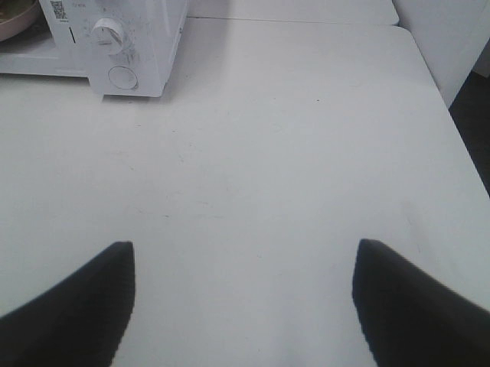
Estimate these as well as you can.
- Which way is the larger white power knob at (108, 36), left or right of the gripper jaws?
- Left
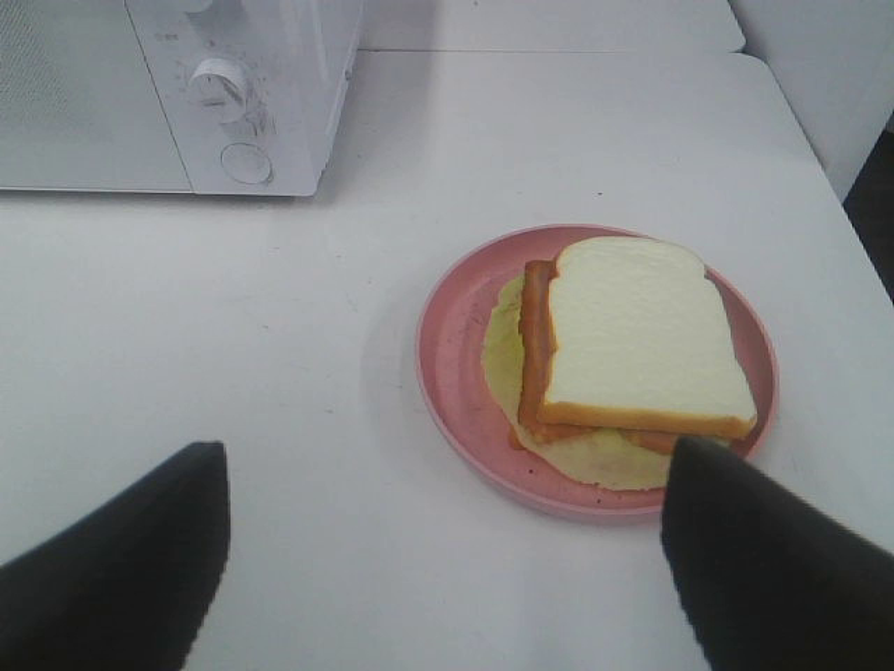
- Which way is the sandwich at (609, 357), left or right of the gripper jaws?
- Right
